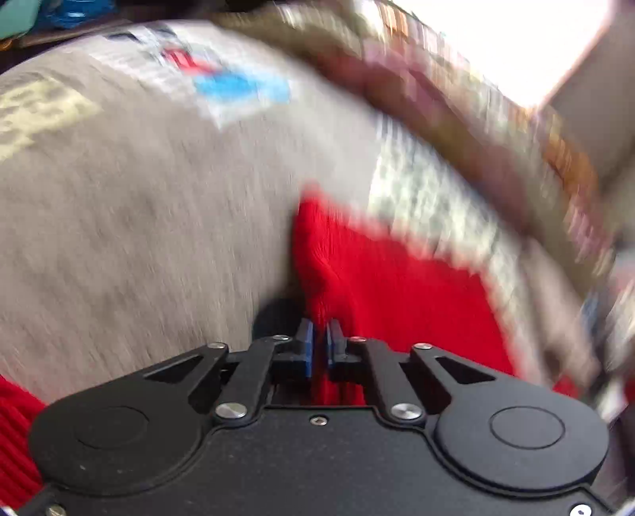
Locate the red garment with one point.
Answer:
(380, 285)

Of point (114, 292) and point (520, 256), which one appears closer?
point (114, 292)

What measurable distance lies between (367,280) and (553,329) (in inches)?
15.02

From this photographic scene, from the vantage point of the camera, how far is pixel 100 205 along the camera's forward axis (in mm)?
144

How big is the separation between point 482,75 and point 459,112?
0.417 metres

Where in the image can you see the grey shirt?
(139, 206)

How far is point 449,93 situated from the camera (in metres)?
0.637

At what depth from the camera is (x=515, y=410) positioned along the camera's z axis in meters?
0.053

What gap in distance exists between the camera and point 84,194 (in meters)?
0.140

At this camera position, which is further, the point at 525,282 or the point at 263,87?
the point at 525,282

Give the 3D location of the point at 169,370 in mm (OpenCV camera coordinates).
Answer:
(-44, 33, 74)

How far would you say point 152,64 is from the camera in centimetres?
27.7

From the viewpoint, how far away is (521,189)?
61.4cm

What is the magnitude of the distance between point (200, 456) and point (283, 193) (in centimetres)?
22.5

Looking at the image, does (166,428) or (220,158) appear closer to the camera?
(166,428)

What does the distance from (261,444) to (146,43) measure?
52.3 cm

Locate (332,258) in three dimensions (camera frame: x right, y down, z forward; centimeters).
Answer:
(0.8, 0.2, 20.0)

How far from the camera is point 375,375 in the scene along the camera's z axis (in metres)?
0.076

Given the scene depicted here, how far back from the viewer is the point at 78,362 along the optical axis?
0.094m
